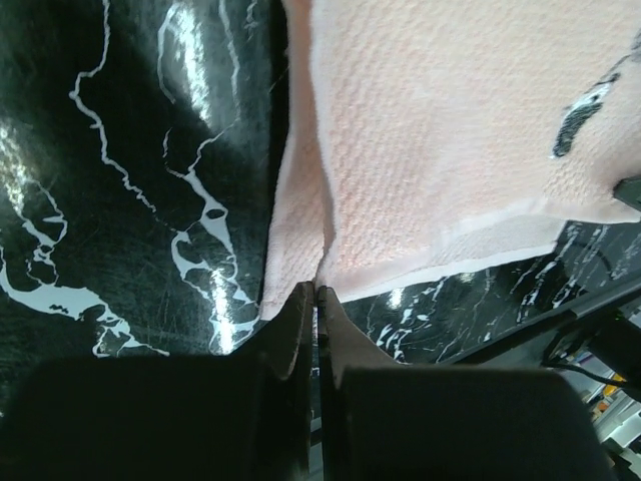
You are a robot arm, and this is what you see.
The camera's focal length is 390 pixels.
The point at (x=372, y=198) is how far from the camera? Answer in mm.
Approximately 179 mm.
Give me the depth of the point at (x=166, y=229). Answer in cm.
Approximately 15 cm.
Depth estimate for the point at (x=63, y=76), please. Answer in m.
Approximately 0.11 m.
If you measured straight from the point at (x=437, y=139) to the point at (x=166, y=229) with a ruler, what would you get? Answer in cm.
Approximately 12 cm.
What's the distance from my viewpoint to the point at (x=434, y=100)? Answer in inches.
Approximately 6 in.
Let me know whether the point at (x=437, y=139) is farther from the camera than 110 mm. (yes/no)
Yes.
